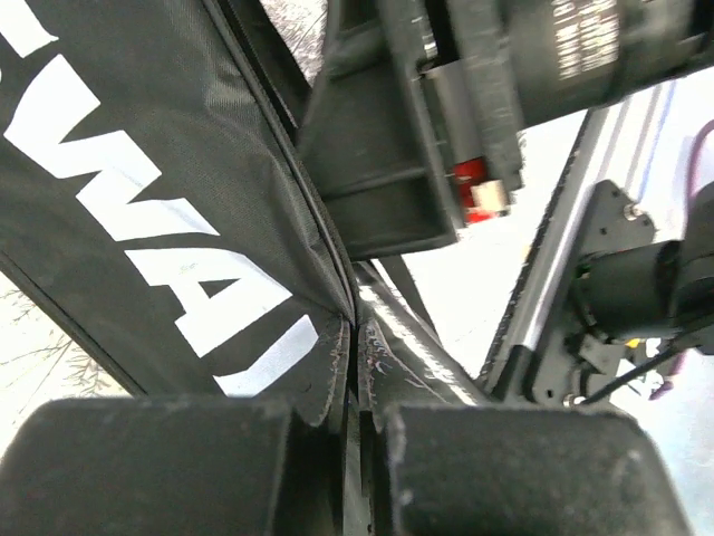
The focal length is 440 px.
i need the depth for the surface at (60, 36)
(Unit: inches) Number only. 7.2
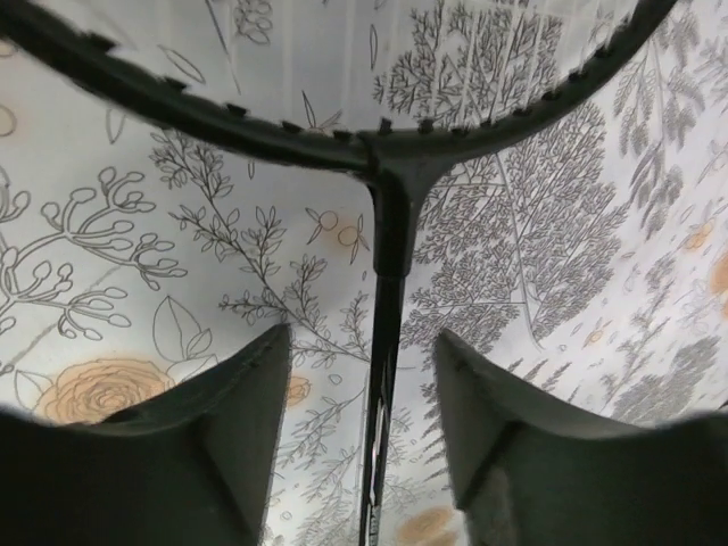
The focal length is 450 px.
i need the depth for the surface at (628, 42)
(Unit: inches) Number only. 5.4
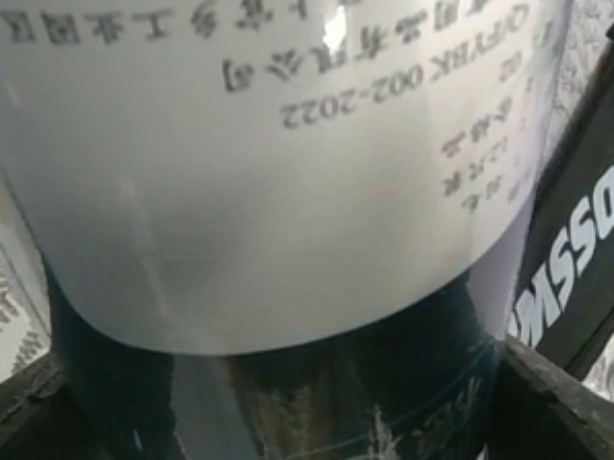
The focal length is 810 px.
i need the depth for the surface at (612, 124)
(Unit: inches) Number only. 26.6
